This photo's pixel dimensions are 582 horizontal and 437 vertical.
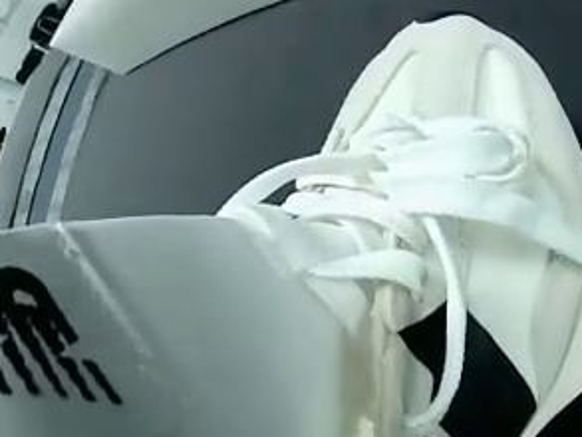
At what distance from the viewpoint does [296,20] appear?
1.131 ft

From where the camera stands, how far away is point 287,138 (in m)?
0.304

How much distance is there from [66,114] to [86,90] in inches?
7.41

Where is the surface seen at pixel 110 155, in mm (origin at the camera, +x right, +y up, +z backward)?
(-252, 98, -541)

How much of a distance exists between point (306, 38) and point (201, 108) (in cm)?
12.7

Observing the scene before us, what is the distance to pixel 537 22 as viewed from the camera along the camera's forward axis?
203mm

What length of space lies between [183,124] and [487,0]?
29.7 cm

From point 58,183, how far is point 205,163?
520mm

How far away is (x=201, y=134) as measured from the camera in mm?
385

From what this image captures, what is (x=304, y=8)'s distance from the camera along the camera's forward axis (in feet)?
1.127

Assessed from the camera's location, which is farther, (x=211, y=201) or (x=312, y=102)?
(x=211, y=201)

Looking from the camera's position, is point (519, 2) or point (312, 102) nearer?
point (519, 2)

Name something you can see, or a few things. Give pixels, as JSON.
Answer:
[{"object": "shoe", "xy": [495, 120]}, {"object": "tongue", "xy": [110, 418]}]

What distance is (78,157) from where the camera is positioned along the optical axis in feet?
2.156

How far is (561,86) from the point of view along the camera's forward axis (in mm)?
184

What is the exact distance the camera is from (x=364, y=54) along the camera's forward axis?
0.280 metres

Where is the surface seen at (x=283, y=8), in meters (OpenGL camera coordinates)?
(-0.019, 0.202, -0.366)

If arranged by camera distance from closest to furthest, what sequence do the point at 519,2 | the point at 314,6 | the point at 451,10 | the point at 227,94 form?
1. the point at 519,2
2. the point at 451,10
3. the point at 314,6
4. the point at 227,94
